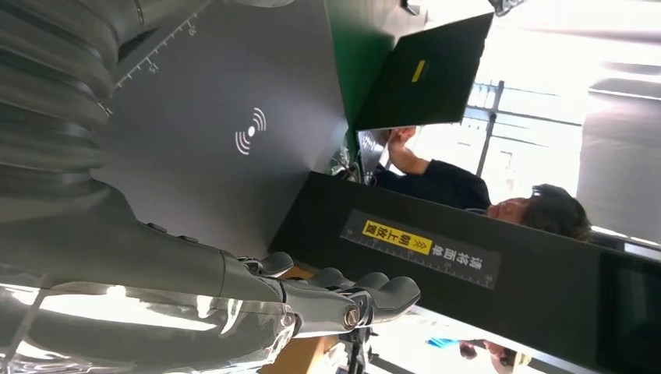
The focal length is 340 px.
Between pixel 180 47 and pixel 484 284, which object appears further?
pixel 484 284

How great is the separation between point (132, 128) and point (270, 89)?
7.01 inches

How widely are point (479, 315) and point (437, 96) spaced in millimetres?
431

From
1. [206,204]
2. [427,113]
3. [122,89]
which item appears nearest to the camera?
[122,89]

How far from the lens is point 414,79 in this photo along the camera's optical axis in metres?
0.735

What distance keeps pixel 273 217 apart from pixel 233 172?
0.379ft

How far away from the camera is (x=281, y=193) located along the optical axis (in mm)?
469

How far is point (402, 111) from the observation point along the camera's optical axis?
0.687 meters

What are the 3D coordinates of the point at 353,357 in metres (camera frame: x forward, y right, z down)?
(0.551, 0.039, 0.275)

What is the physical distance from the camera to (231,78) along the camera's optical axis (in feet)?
1.085

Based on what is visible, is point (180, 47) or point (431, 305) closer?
point (180, 47)

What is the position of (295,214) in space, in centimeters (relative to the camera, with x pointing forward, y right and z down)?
(49.3, -5.0, 3.5)

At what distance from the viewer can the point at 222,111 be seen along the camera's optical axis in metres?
0.331

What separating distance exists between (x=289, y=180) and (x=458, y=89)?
377 mm

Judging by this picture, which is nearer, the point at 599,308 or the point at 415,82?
the point at 599,308

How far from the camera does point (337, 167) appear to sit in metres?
0.677

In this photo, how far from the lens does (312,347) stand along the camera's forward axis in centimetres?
52.3

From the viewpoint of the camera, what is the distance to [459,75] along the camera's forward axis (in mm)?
654

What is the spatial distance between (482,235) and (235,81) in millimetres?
341

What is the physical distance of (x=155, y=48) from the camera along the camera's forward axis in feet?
0.824

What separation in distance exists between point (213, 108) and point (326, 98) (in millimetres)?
244

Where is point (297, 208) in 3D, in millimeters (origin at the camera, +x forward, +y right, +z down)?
(498, -48, 26)

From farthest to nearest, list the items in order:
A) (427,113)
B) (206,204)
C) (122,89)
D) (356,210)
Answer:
1. (427,113)
2. (356,210)
3. (206,204)
4. (122,89)
